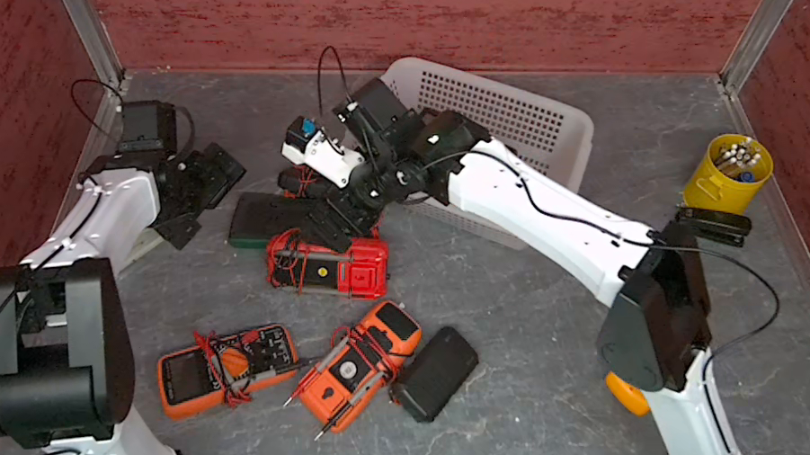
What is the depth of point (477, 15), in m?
1.16
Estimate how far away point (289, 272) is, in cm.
91.2
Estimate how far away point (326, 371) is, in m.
0.84
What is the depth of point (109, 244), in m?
0.55
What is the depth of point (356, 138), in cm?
69.9
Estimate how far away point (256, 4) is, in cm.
114.8
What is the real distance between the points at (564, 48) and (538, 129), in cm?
22.5
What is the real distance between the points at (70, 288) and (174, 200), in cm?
30.5
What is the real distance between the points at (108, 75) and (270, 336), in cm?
65.5
